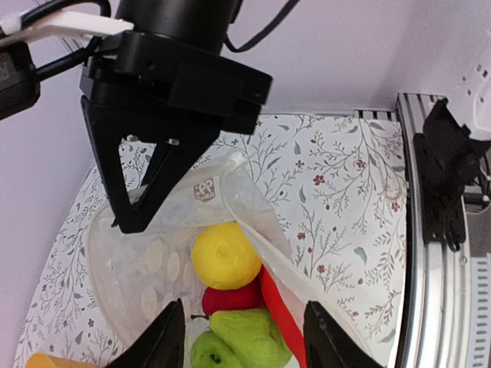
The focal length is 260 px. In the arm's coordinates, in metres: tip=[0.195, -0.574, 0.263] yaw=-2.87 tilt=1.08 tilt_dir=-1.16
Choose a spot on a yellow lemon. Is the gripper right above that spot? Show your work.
Yellow lemon: pixel (225, 260)
Spot straight below the gripper: (295, 331)
Gap right in the picture ≈ -0.055 m
Gap up in the picture ≈ 0.069 m
Picture right, in the arm's axes = (cos(yaw), sin(yaw)) = (cos(-2.87), sin(-2.87)) = (-0.963, -0.268)
Picture up, in the arm's axes = (-sin(yaw), cos(yaw)) = (0.268, -0.963)
Move = gap right × picture right + gap up × picture up = -0.055 × (-0.963, -0.268) + 0.069 × (0.268, -0.963) = (0.071, -0.052) m
New position = tip + move = (0.195, -0.574) + (0.071, -0.052) = (0.266, -0.626) m
Distance to move = √(0.071² + (-0.052)²) = 0.088 m
Lined up (within 0.02 m)? 0.088 ≥ 0.02, so no
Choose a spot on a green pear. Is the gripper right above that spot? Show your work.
Green pear: pixel (249, 331)
Spot straight below the gripper: (295, 331)
Gap right in the picture ≈ -0.035 m
Gap up in the picture ≈ -0.001 m
Picture right, in the arm's axes = (cos(yaw), sin(yaw)) = (cos(-2.87), sin(-2.87)) = (-0.963, -0.268)
Picture up, in the arm's axes = (-sin(yaw), cos(yaw)) = (0.268, -0.963)
Move = gap right × picture right + gap up × picture up = -0.035 × (-0.963, -0.268) + (-0.001) × (0.268, -0.963) = (0.033, 0.010) m
New position = tip + move = (0.195, -0.574) + (0.033, 0.010) = (0.228, -0.564) m
Distance to move = √(0.033² + 0.010²) = 0.034 m
Lined up (within 0.02 m)? 0.034 ≥ 0.02, so no
